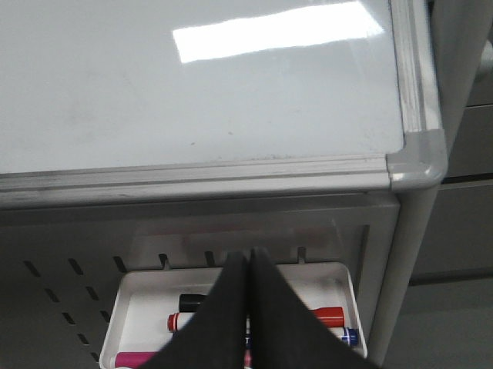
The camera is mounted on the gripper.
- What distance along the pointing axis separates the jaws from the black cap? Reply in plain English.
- 0.173 meters more.
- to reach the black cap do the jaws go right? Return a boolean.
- false
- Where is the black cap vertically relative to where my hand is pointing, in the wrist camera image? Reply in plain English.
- Roughly 0.148 meters down.
